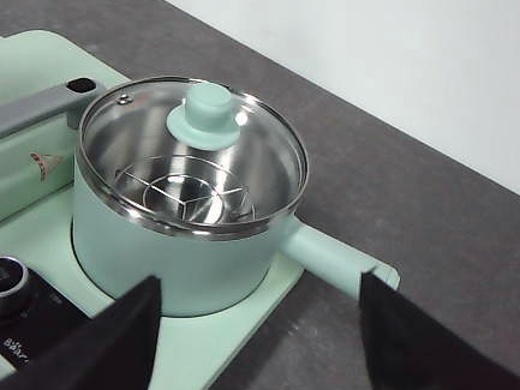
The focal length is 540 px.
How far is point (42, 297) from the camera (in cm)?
35.1
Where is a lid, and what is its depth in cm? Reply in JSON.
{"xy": [190, 157], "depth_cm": 42.6}
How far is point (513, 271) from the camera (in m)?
0.580
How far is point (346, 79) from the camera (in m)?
0.761
